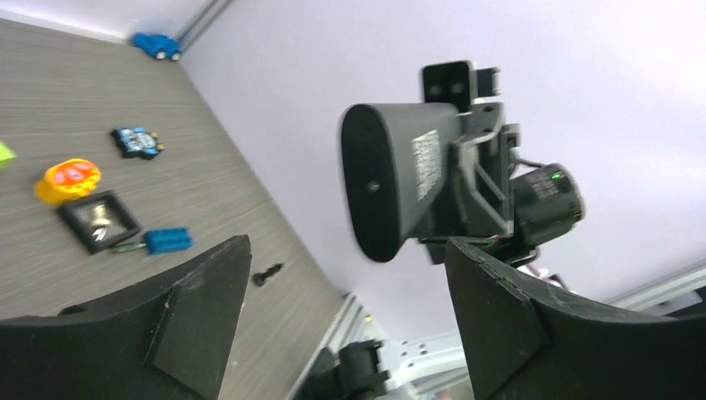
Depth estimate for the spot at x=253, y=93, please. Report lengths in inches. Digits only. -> 32.6
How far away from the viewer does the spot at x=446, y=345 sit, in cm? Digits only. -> 54.2
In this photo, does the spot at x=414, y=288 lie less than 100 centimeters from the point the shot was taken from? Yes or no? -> Yes.
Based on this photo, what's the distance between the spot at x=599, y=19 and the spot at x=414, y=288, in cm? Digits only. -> 63.7
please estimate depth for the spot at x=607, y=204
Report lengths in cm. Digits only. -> 69.6
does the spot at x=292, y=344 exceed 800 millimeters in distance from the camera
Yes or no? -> No.
